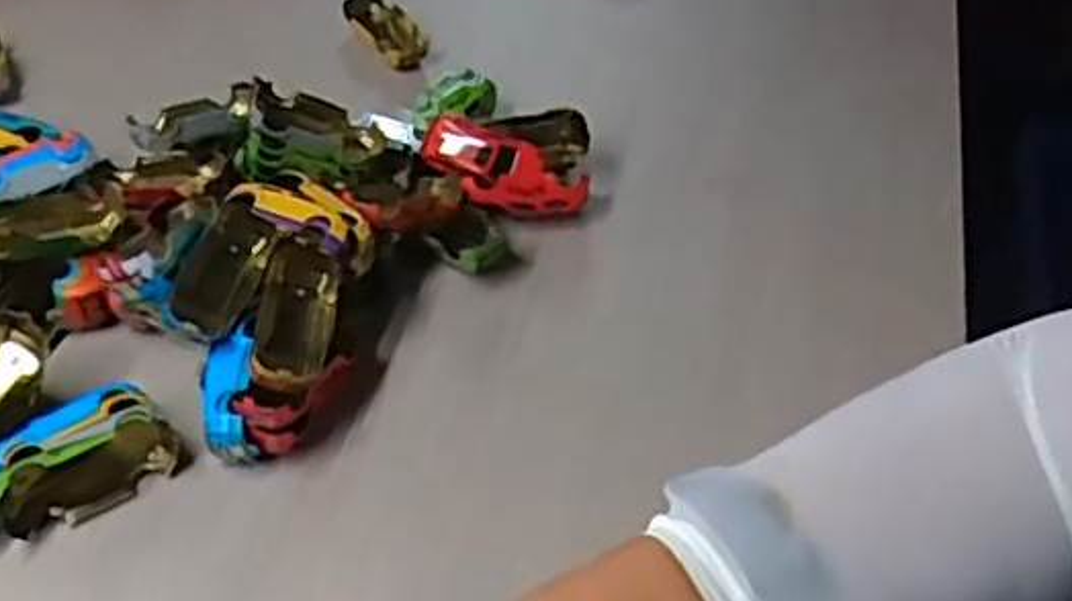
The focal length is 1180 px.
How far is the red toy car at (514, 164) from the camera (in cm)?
56.4
